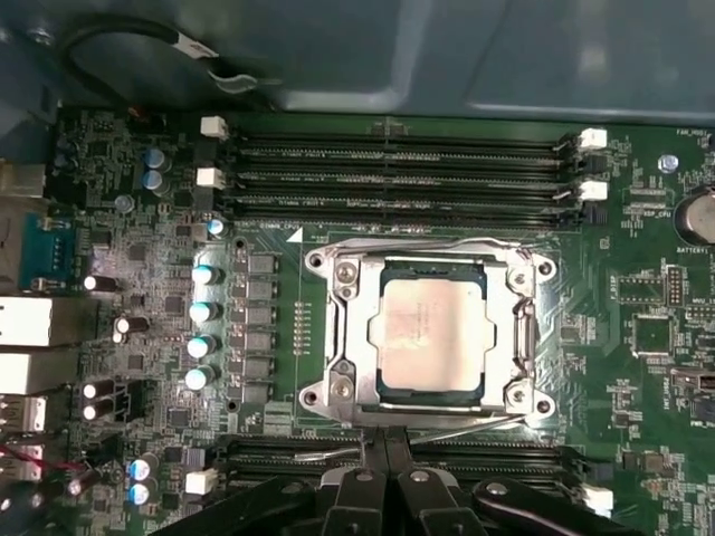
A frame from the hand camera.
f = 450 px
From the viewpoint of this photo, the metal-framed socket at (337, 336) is 17.7 centimetres away.
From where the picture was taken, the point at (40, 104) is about 14.4 centimetres away.
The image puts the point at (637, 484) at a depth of 17.7 centimetres.
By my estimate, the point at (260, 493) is 10.0 centimetres from the camera.
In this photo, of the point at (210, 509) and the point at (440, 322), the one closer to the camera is the point at (210, 509).
